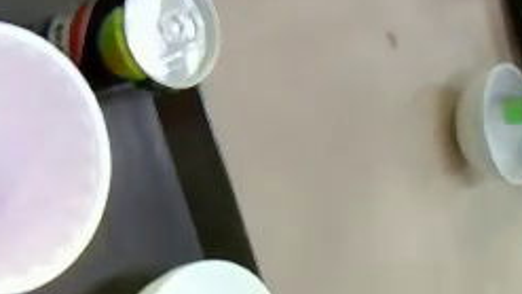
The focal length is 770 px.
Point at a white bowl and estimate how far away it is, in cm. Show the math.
Pixel: (501, 149)
Edge pixels: (484, 72), (510, 183)
Size in pixels = sqrt((510 - 484)**2 + (183 - 72)**2) = 114 px
Actual size ~ 10.7 cm
Depth = focal length * actual size / size in pixels = 770 * 10.7 / 114 = 72.3 cm
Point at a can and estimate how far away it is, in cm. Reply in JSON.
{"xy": [148, 32], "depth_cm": 32.1}
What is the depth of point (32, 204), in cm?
30.0
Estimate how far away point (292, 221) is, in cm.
53.5
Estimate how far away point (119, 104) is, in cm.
42.2
